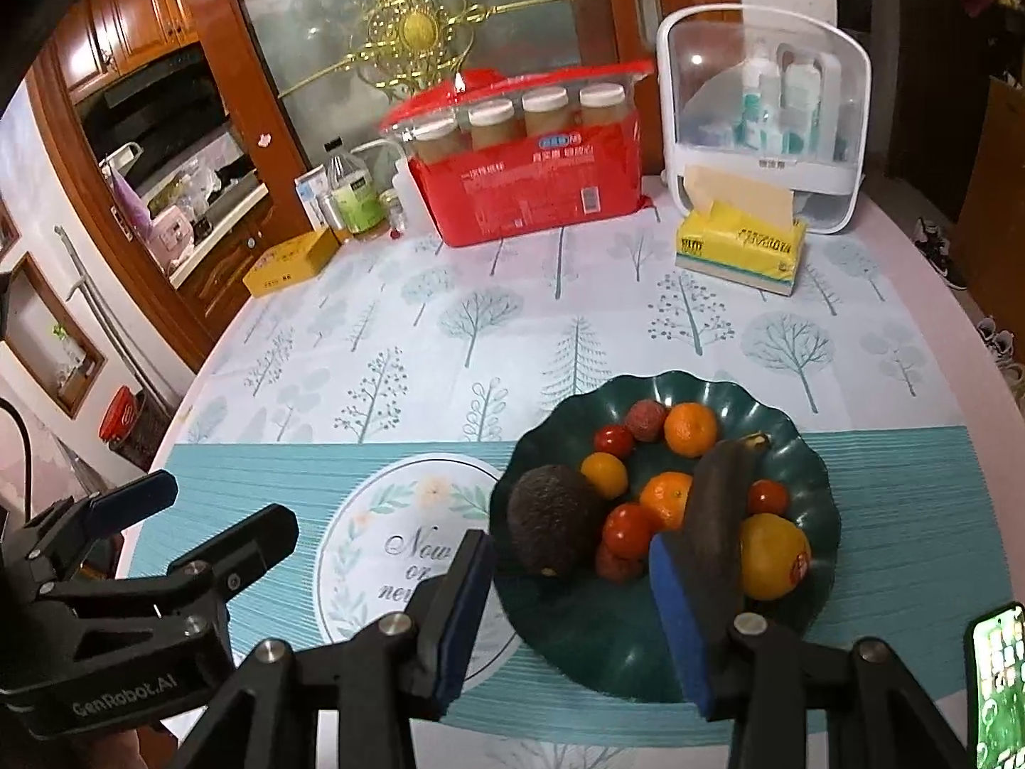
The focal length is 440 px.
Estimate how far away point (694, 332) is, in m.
0.393
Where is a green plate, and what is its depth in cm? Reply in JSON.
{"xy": [598, 629], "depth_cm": 25.2}
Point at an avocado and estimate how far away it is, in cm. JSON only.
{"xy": [554, 514], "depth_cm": 25.1}
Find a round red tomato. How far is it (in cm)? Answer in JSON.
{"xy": [630, 526], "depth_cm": 24.2}
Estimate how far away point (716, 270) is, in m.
0.427
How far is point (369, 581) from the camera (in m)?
0.300
